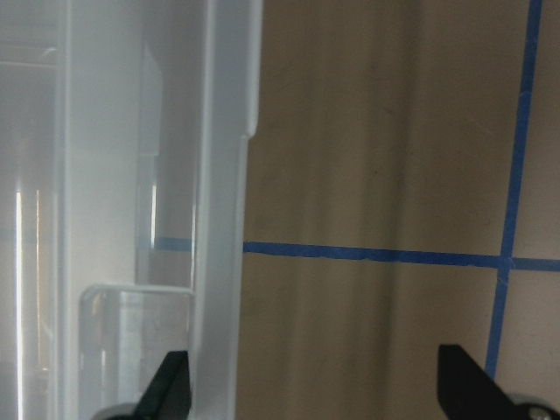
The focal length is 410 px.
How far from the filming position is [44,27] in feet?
0.93

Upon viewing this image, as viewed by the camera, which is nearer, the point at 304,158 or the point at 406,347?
the point at 304,158

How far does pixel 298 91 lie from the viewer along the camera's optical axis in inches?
12.31

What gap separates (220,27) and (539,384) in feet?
1.25

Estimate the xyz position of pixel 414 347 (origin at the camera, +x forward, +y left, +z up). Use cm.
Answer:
(34.0, -11.1, -11.5)

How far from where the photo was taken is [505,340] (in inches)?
13.50

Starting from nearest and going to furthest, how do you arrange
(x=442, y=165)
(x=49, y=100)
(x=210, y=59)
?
(x=210, y=59)
(x=49, y=100)
(x=442, y=165)

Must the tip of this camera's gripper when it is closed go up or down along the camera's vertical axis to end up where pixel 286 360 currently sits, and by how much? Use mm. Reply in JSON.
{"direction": "down", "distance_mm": 67}

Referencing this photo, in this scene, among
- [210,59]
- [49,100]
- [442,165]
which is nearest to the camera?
[210,59]

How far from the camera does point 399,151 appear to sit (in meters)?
0.32

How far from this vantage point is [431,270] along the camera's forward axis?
33.4cm

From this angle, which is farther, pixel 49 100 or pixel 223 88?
pixel 49 100

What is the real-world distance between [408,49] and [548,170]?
15.0 centimetres

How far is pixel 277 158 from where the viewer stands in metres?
0.32

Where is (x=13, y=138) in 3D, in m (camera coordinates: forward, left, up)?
(0.295, 0.195, 0.052)

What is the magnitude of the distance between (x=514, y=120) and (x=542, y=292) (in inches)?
5.72

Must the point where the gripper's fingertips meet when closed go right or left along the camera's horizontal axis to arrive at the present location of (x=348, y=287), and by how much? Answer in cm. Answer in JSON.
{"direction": "right", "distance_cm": 4.3}

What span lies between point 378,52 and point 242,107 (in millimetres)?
148

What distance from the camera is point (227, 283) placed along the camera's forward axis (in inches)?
7.39

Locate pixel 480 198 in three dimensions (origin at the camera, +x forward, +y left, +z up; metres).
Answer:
(0.328, -0.161, 0.010)

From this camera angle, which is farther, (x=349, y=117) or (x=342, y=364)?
(x=342, y=364)

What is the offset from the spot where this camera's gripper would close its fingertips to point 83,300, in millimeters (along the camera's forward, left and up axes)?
(53, 116, 10)

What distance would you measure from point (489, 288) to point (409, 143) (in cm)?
13.9

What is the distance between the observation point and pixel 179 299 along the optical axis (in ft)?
0.70

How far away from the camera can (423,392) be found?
34.5 cm

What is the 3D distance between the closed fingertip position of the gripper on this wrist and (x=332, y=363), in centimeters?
19.5

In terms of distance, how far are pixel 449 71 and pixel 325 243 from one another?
0.17 metres
